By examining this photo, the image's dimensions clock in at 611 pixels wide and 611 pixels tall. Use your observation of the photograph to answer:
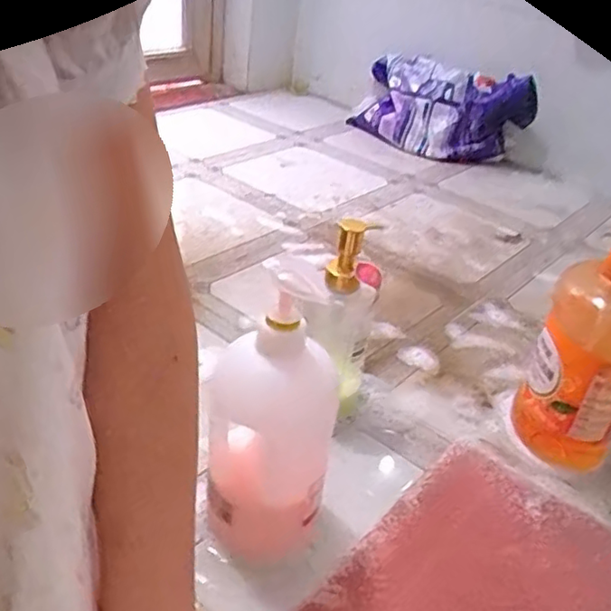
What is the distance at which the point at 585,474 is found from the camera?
62.8cm

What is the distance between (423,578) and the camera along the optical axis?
52.7 cm

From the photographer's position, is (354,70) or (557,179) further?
(354,70)

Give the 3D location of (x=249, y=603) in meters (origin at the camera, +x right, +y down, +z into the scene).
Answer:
(-0.042, 0.225, 0.485)

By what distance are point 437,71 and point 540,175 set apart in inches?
12.20

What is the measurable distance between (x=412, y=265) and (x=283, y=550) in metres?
0.495

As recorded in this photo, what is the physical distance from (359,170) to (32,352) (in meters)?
1.073

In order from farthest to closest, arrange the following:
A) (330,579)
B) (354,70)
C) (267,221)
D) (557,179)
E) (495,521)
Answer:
(354,70) → (557,179) → (267,221) → (495,521) → (330,579)

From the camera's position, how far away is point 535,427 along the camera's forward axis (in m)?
0.665

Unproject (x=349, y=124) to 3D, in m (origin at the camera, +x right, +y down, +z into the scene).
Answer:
(0.096, -0.395, 1.396)

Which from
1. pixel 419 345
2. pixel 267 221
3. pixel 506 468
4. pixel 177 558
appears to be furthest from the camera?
pixel 267 221

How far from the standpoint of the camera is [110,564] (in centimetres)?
35.2

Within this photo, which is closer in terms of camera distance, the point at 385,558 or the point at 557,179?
the point at 385,558

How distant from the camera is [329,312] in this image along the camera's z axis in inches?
26.02

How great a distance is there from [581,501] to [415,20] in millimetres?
1071

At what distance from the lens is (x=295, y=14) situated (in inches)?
60.90

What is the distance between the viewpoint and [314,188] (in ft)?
3.861

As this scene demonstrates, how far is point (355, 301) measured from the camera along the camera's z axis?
0.637m

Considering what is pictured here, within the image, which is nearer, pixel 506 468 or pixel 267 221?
pixel 506 468

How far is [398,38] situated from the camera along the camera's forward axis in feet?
4.468

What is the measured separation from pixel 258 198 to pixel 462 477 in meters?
0.626

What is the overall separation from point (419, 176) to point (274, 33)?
0.576 meters

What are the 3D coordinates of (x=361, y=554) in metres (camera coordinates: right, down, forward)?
(0.047, 0.211, 0.543)
